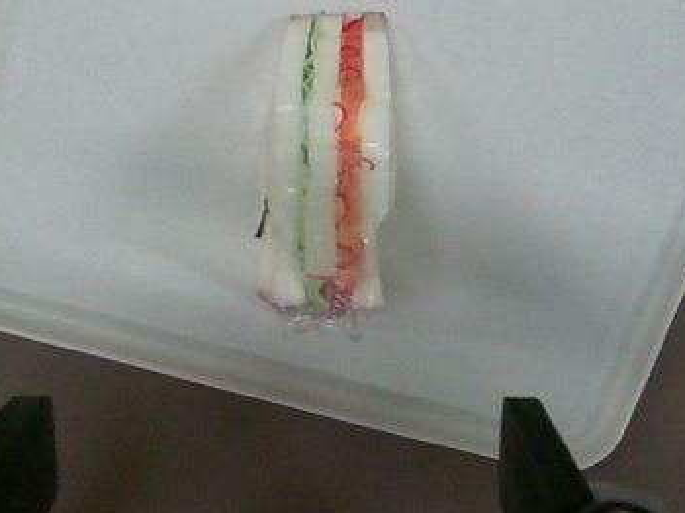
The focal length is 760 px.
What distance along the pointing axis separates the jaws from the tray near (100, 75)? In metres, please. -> about 0.217 metres
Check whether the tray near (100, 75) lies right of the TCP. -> no
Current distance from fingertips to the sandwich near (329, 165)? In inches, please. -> about 6.1 inches
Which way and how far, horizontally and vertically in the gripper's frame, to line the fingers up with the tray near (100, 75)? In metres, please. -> 0.102 metres to the left, 0.061 metres up
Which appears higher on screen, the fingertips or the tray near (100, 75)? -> the tray near (100, 75)
